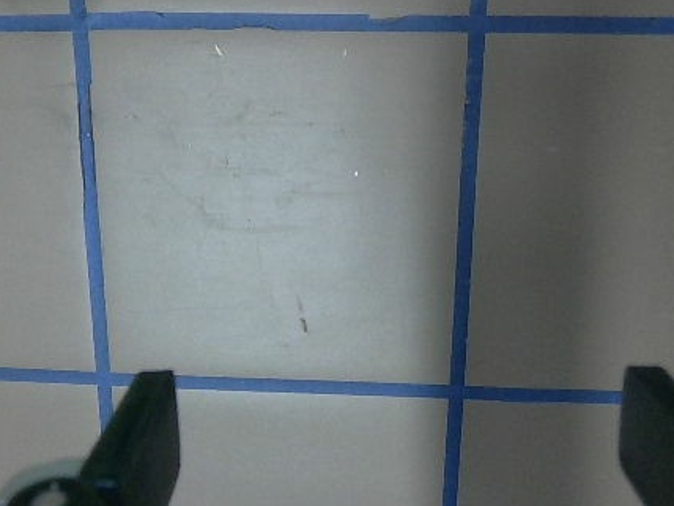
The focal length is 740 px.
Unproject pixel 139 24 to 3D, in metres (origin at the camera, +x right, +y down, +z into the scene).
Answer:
(-0.118, -0.137, 0.433)

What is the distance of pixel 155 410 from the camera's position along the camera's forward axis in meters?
0.13

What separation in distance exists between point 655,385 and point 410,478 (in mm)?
405

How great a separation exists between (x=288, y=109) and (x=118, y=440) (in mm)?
345

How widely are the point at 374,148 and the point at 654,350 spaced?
0.731 feet

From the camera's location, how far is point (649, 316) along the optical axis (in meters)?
0.47

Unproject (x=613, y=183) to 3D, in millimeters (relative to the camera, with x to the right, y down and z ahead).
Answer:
(168, -42, 445)

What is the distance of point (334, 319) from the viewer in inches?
19.05

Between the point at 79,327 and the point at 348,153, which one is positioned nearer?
the point at 348,153

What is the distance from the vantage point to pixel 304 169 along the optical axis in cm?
45.4

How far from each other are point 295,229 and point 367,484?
0.19 m

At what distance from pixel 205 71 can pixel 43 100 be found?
0.341ft

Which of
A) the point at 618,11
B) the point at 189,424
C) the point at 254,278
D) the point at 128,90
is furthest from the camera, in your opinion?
the point at 189,424

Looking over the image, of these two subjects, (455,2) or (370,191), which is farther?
(370,191)

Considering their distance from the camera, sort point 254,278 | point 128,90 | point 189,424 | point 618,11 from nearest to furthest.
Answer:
1. point 618,11
2. point 128,90
3. point 254,278
4. point 189,424

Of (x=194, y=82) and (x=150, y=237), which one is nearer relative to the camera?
(x=194, y=82)

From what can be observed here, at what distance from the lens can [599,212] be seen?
0.45 m

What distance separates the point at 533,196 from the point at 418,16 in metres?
0.13

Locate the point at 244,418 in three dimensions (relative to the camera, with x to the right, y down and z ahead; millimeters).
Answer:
(-63, 112, 510)

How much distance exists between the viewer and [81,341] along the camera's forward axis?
501 mm

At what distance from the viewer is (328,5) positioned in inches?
16.65

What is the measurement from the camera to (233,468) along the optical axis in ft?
1.72

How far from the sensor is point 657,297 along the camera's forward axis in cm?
46.5
